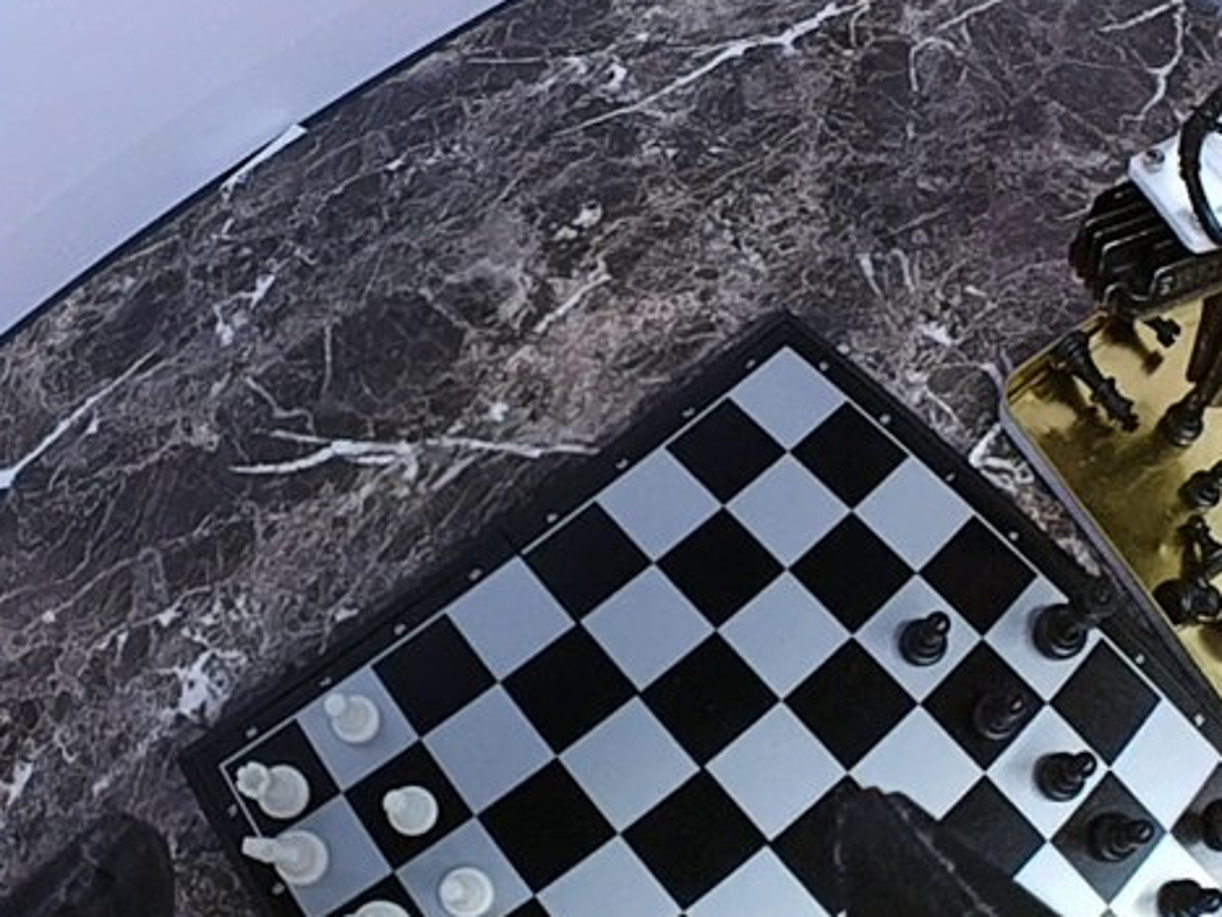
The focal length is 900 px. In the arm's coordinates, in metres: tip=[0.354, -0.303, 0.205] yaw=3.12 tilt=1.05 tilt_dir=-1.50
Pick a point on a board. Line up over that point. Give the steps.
Board: at (641, 698)
Going straight down, the gripper lands at: (604, 911)
Error right in the picture ≈ 0.015 m
Error up in the picture ≈ 0.066 m
Picture right, in the arm's axes = (cos(yaw), sin(yaw)) = (cos(3.12), sin(3.12)) = (-1.000, 0.022)
Picture up, in the arm's axes = (-sin(yaw), cos(yaw)) = (-0.022, -1.000)
Move = error right × picture right + error up × picture up = 0.015 × (-1.000, 0.022) + 0.066 × (-0.022, -1.000) = (-0.016, -0.066) m
Goal = tip + move = (0.354, -0.303) + (-0.016, -0.066) = (0.338, -0.369) m
Distance to move = √((-0.016)² + (-0.066)²) = 0.068 m
Lined up before moving (within 0.02 m)? 0.068 ≥ 0.02, so no
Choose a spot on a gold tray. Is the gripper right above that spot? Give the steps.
Gold tray: at (1116, 476)
Going straight down, the gripper lands at: (604, 911)
Error right in the picture ≈ 0.207 m
Error up in the picture ≈ 0.126 m
Picture right, in the arm's axes = (cos(yaw), sin(yaw)) = (cos(3.12), sin(3.12)) = (-1.000, 0.022)
Picture up, in the arm's axes = (-sin(yaw), cos(yaw)) = (-0.022, -1.000)
Move = error right × picture right + error up × picture up = 0.207 × (-1.000, 0.022) + 0.126 × (-0.022, -1.000) = (-0.210, -0.121) m
Goal = tip + move = (0.354, -0.303) + (-0.210, -0.121) = (0.144, -0.424) m
Distance to move = √((-0.210)² + (-0.121)²) = 0.242 m
Lined up (within 0.02 m)? 0.242 ≥ 0.02, so no
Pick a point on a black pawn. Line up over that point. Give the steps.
Black pawn: at (923, 638)
Going straight down, the gripper lands at: (604, 911)
Error right in the picture ≈ 0.105 m
Error up in the picture ≈ 0.071 m
Picture right, in the arm's axes = (cos(yaw), sin(yaw)) = (cos(3.12), sin(3.12)) = (-1.000, 0.022)
Picture up, in the arm's axes = (-sin(yaw), cos(yaw)) = (-0.022, -1.000)
Move = error right × picture right + error up × picture up = 0.105 × (-1.000, 0.022) + 0.071 × (-0.022, -1.000) = (-0.107, -0.069) m
Goal = tip + move = (0.354, -0.303) + (-0.107, -0.069) = (0.247, -0.372) m
Distance to move = √((-0.107)² + (-0.069)²) = 0.127 m
Lined up before moving (within 0.02 m)? 0.127 ≥ 0.02, so no
